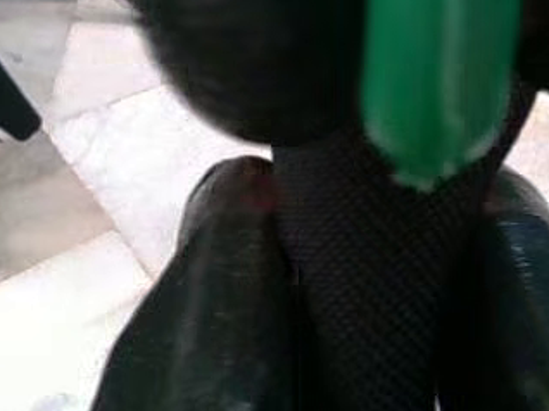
[request] What distance separates the spot at (x=135, y=116) from the camera? Give it in inches. Roughly is fine.
[reply] 45
[request] What distance separates the spot at (x=7, y=201) from the camera? Give it in inches. Roughly is fine.
[reply] 42
[request] What distance separates the spot at (x=19, y=204) from the camera? Give it in inches. Roughly is fine.
[reply] 42
[request] What distance separates the spot at (x=175, y=159) from the camera? Give it in inches. Roughly is fine.
[reply] 43
